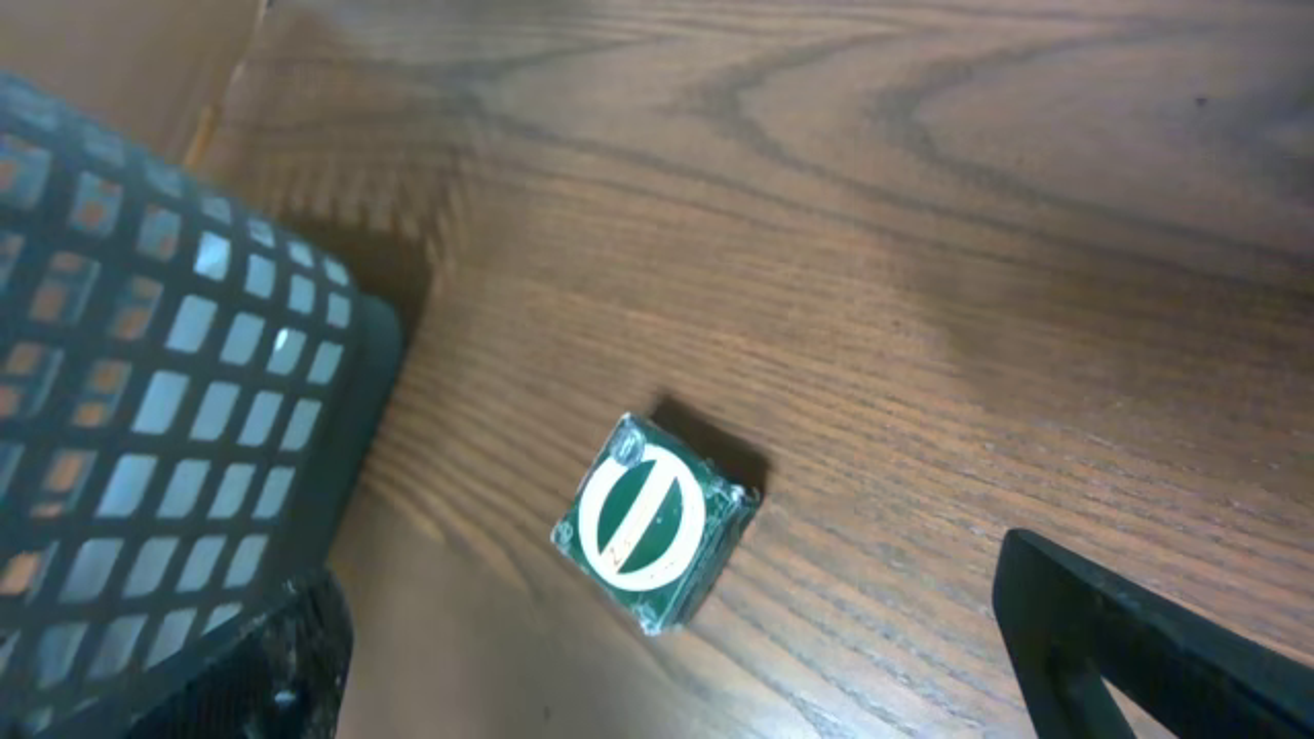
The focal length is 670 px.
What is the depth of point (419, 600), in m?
0.335
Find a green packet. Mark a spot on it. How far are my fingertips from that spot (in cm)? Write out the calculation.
Where the fingertips would meet: pixel (649, 610), depth ~ 9.5 cm
Green packet: pixel (649, 526), depth ~ 25.8 cm
Ahead = object depth - fingertip depth = 25.8 - 9.5 = 16.3 cm
Right of the fingertips ~ 0.0 cm
Down from the fingertips ~ 2.7 cm
Straight-line distance = sqrt(ahead**2 + right**2 + down**2) = sqrt(16.3**2 + 0.0**2 + 2.7**2) = 16.5 cm
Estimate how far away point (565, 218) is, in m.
0.352
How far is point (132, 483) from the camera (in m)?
0.272
